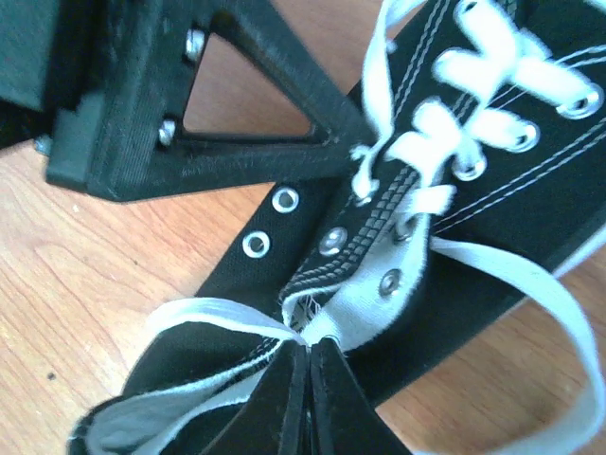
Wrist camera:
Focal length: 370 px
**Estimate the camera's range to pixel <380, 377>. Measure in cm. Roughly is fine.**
11 cm

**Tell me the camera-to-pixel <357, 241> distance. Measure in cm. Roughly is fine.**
10 cm

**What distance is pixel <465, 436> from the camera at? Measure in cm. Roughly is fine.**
12 cm

